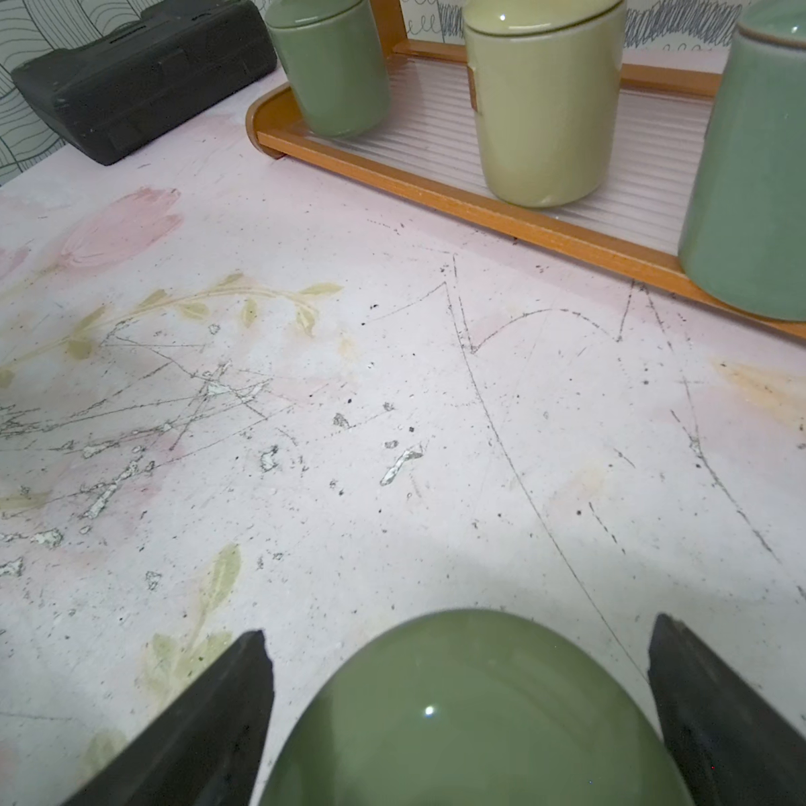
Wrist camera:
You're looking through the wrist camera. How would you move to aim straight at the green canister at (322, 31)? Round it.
Left by 4 inches; up by 6 inches.

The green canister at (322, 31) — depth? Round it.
~12 inches.

